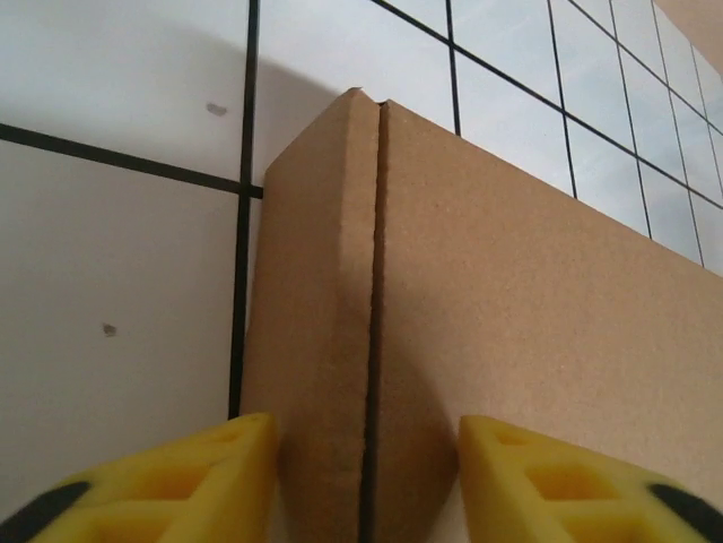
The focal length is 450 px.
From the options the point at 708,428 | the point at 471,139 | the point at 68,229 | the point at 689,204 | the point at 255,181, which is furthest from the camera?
the point at 689,204

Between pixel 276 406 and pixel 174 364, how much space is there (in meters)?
0.03

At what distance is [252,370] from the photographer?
11.7 cm

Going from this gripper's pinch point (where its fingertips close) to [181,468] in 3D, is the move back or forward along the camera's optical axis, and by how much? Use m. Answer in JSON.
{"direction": "back", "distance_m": 0.022}

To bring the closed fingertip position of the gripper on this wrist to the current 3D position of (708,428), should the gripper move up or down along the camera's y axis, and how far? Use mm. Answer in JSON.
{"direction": "down", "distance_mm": 23}

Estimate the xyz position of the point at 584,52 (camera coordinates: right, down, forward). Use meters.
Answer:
(0.157, -0.154, 0.309)

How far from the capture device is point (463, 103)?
211mm

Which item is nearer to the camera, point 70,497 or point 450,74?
point 70,497

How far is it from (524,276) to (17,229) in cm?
12.3

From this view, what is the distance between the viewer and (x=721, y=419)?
173 mm

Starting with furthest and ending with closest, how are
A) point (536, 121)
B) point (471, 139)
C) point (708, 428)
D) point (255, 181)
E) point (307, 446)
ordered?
point (536, 121), point (471, 139), point (708, 428), point (255, 181), point (307, 446)

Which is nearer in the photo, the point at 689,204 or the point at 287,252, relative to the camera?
the point at 287,252

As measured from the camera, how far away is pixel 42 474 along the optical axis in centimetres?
9.4

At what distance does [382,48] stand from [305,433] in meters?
0.16

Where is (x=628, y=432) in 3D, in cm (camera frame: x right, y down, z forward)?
(8.0, 4.7, 13.2)

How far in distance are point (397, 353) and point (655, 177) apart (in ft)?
1.15

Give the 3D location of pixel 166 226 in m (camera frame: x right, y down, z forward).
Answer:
(-0.052, -0.013, 0.119)

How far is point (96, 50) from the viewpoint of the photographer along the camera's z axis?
0.12 metres

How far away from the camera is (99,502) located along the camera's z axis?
2.37 inches

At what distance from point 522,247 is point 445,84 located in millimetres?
117

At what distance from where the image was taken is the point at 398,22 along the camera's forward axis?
0.19 m

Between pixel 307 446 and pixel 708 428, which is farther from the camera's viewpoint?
pixel 708 428

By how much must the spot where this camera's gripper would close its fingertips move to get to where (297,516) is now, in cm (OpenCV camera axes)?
(-1.3, 1.1, -1.1)

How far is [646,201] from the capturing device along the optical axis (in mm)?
323

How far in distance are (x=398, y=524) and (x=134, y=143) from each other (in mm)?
111

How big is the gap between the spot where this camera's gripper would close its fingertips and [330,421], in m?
0.02

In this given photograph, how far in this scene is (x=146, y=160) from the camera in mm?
119
